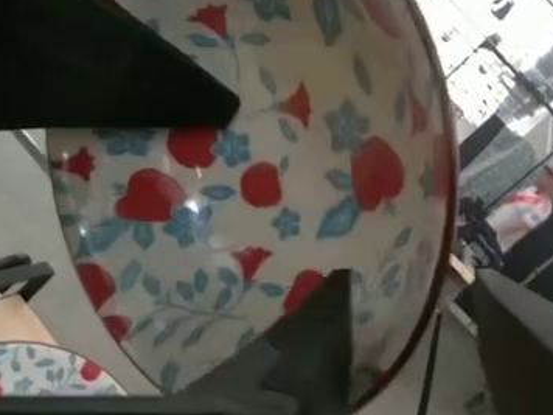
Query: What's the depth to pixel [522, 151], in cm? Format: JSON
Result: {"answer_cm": 357.3}
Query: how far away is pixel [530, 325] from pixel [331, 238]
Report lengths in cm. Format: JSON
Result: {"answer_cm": 7.2}
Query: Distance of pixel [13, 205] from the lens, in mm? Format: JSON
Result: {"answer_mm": 2016}
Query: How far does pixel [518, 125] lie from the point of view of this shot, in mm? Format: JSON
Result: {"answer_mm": 3580}
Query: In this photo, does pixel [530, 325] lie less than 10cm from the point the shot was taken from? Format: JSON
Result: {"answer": true}
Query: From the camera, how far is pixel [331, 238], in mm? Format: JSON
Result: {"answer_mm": 139}
